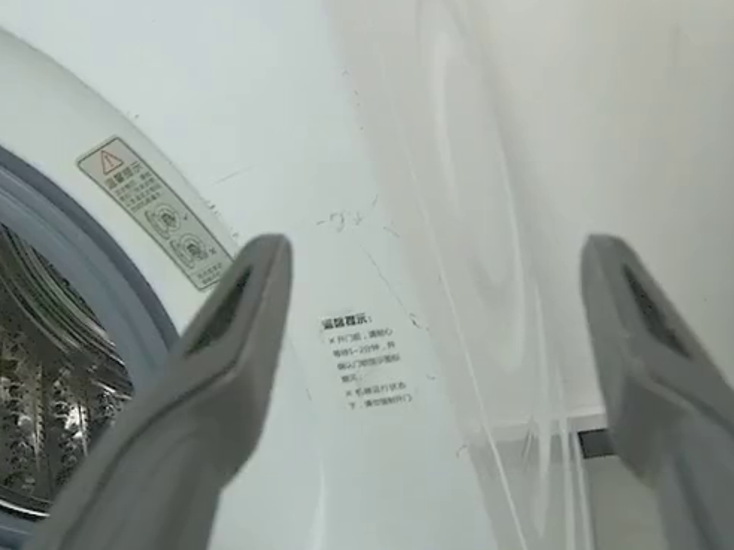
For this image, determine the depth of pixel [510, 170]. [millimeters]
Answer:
That's 798 mm.
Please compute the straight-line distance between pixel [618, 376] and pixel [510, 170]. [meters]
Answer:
The distance is about 0.733 m.
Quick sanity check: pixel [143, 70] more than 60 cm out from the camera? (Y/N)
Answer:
N
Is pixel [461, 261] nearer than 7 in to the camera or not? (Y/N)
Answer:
N
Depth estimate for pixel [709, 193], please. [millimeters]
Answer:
757 mm, roughly.
